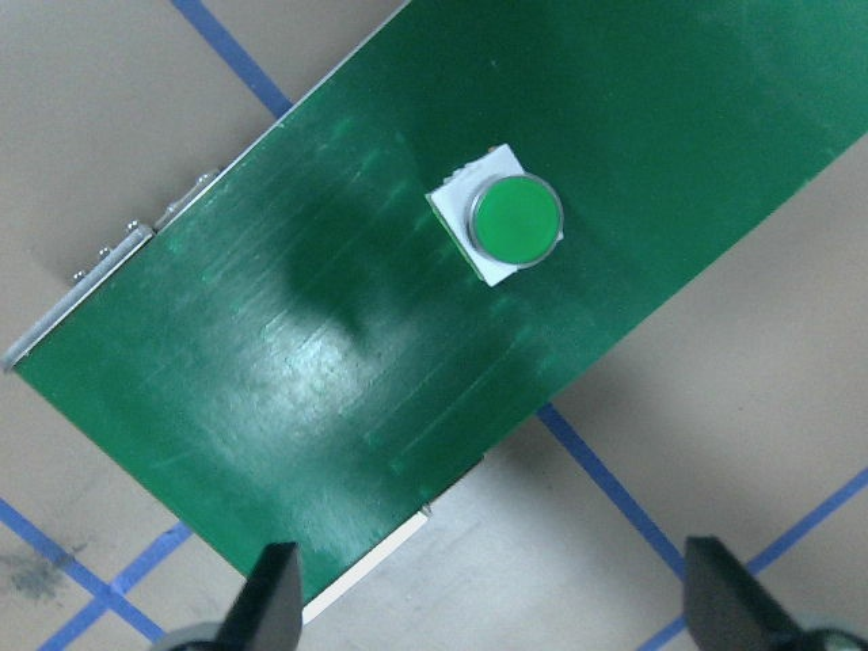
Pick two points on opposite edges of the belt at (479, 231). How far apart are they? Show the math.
Real size ≈ 14.7 cm
Endpoints: (335, 69), (594, 361)
Size in pixels = √((594 - 335)² + (361 - 69)²) = 390 px
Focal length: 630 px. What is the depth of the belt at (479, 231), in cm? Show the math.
Distance from the camera = focal length × real size / size in pixels = 630 × 14.7 / 390 = 23.7 cm
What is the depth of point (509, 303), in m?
0.243
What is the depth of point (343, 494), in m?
0.254
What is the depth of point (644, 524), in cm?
35.2
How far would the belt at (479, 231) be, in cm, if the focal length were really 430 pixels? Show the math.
Distance from the camera = focal length × real size / size in pixels = 430 × 14.7 / 390 = 16.2 cm
